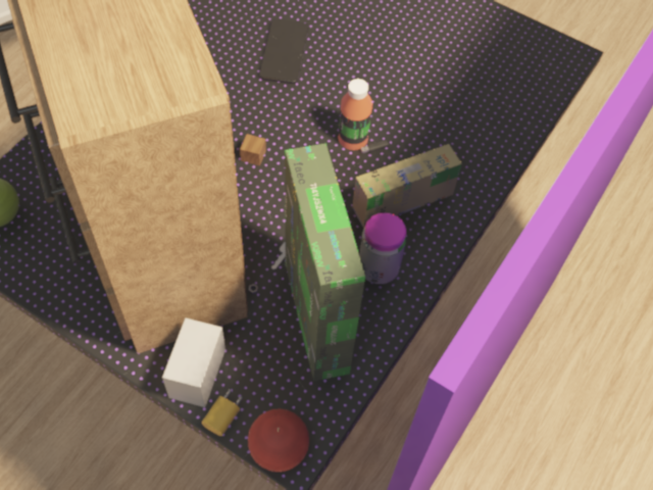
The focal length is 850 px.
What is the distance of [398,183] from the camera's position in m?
1.304

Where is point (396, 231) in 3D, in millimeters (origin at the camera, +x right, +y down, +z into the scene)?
(101, -20, 1230)

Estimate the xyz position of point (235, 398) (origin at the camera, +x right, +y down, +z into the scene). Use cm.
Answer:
(-12.9, 21.7, 120.8)

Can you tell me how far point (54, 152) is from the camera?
2.782 feet

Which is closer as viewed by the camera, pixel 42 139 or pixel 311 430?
pixel 311 430

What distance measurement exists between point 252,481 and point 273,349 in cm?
78.9

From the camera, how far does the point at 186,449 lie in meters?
1.964

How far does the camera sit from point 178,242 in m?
1.033

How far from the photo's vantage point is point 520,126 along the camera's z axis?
1.482 metres

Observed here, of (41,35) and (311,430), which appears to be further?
(311,430)

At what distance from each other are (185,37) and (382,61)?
702mm

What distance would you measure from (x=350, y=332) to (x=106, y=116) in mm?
436

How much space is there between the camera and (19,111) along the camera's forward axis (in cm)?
94.4

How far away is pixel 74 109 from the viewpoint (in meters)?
0.844

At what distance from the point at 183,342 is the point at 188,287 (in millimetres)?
84

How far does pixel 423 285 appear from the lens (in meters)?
1.313

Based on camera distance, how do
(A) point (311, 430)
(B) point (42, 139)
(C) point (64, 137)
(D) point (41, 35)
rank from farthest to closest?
(B) point (42, 139), (A) point (311, 430), (D) point (41, 35), (C) point (64, 137)

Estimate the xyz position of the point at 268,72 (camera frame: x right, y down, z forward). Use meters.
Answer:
(-0.102, -0.304, 1.511)

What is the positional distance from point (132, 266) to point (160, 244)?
0.050 meters

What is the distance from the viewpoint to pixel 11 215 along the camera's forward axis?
1311 millimetres

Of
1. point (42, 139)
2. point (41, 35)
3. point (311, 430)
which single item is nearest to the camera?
point (41, 35)

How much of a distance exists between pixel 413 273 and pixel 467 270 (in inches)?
37.16

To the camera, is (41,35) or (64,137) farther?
(41,35)
